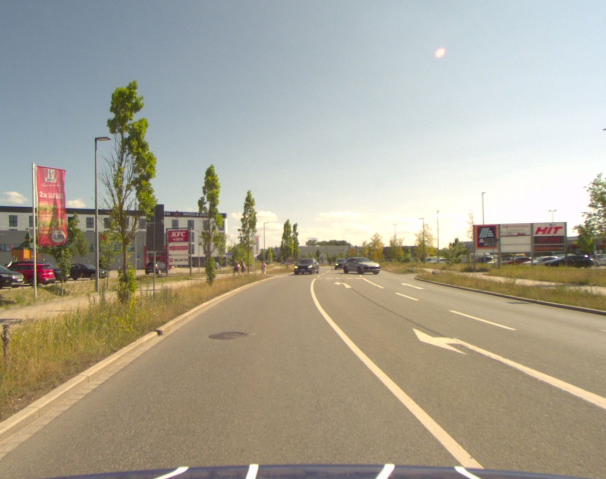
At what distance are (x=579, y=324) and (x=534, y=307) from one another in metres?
3.79

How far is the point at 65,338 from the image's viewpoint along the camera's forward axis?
6.83 meters

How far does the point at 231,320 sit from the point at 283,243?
42113mm

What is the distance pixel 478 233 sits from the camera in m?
41.8

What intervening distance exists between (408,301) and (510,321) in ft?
15.0

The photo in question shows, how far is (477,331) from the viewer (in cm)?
918

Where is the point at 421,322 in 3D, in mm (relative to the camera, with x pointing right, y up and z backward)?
(2828, -2077, -10215)

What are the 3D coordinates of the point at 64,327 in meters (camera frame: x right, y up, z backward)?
(-4.54, -1.65, -6.94)

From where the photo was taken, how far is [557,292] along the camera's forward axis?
56.3 ft

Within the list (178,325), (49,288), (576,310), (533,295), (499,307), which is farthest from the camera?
(49,288)

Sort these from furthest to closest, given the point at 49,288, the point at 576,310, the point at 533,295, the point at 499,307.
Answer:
the point at 49,288, the point at 533,295, the point at 499,307, the point at 576,310

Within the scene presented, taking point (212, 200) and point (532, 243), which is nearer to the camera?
point (212, 200)

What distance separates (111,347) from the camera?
6.84m

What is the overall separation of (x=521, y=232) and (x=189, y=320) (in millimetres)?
38805

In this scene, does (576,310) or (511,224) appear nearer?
(576,310)

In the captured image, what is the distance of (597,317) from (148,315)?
38.5 feet

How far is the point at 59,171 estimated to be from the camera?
18.9 m

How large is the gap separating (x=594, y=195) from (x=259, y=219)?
2104 cm

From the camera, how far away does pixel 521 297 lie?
1587cm

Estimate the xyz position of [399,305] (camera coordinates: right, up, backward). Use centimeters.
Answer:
(310, -224, -1389)

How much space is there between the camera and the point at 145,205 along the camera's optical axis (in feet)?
33.3

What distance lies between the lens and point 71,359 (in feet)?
19.7

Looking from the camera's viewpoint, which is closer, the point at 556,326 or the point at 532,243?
the point at 556,326
